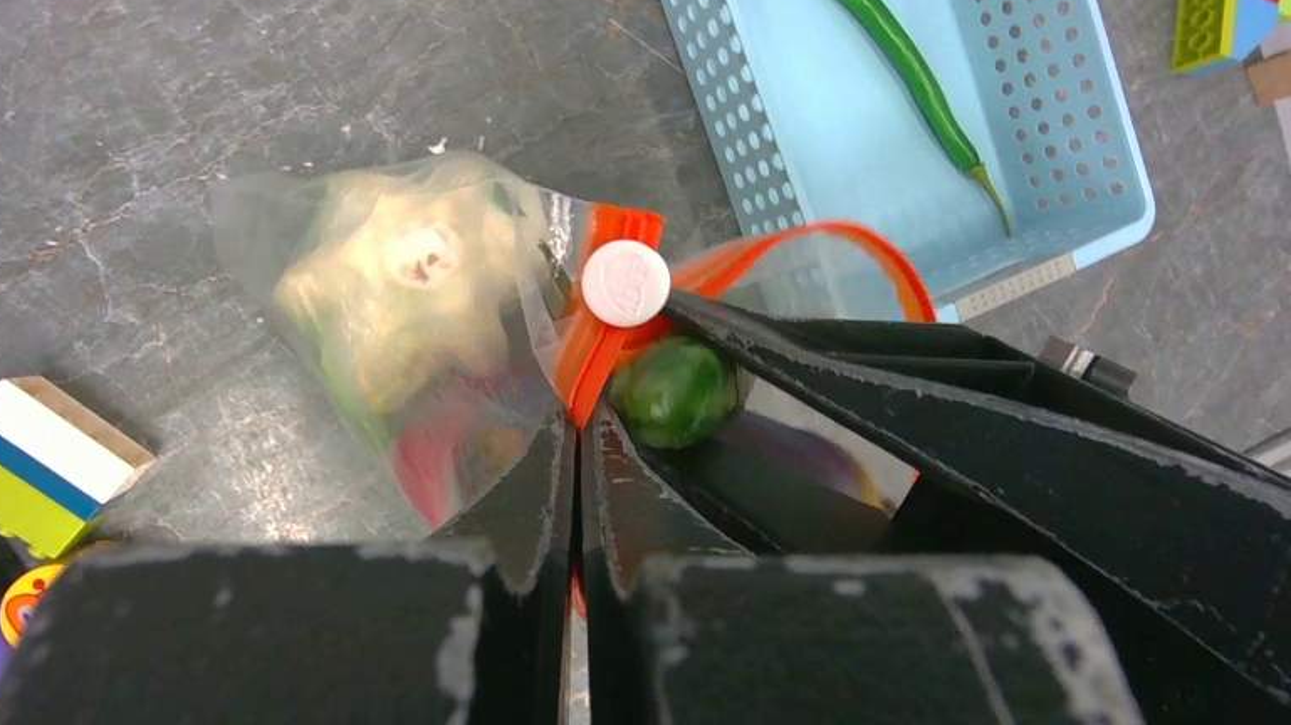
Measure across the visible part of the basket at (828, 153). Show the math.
Physical size ≈ 21.6 cm
Edges: (712, 145), (1102, 28)
Apparent size = √((1102 - 712)² + (145 - 28)²) = 407 px
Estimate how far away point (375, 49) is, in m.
0.370
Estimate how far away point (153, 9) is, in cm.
34.4
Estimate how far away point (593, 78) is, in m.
0.399
